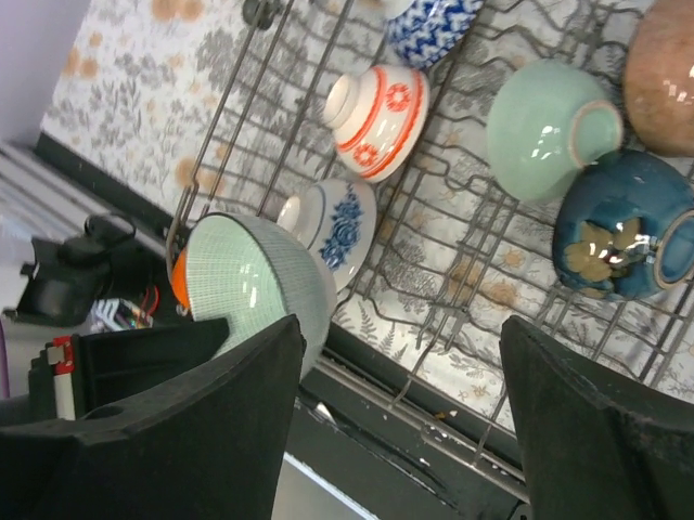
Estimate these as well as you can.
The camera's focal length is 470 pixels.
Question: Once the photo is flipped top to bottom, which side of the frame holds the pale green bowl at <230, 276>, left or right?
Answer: left

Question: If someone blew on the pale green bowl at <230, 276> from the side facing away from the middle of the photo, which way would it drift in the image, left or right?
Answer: right

